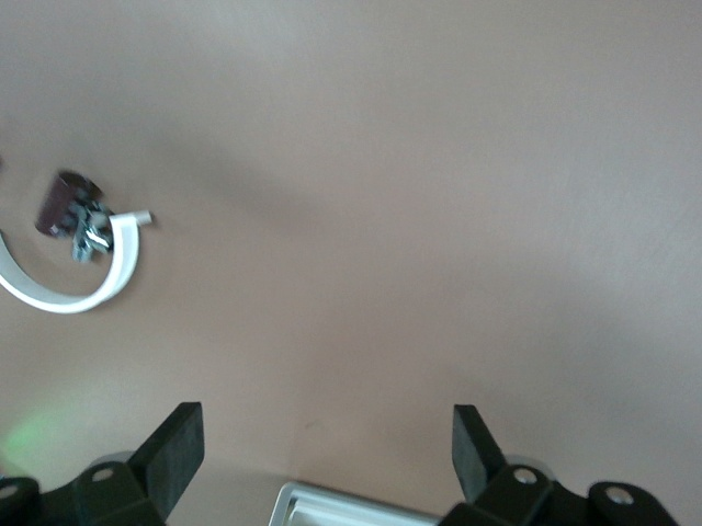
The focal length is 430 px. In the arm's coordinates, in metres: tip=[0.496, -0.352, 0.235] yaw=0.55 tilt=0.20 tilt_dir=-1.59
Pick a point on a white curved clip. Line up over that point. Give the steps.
White curved clip: at (33, 293)
Where the gripper would land: (371, 268)
Offset right in the picture: about -0.348 m
Offset up in the picture: about -0.028 m
Picture right, in the arm's axes = (cos(yaw), sin(yaw)) = (cos(0.55), sin(0.55)) = (0.853, 0.523)
Picture up, in the arm's axes = (-sin(yaw), cos(yaw)) = (-0.523, 0.853)
Move = offset right * picture right + offset up * picture up = -0.348 * (0.853, 0.523) + (-0.028) * (-0.523, 0.853) = (-0.282, -0.206) m
Target = tip + move = (0.496, -0.352) + (-0.282, -0.206) = (0.214, -0.558) m
Length of the move = sqrt((-0.282)^2 + (-0.206)^2) = 0.349 m
Lined up before moving (within 0.02 m)? 0.349 >= 0.02, so no
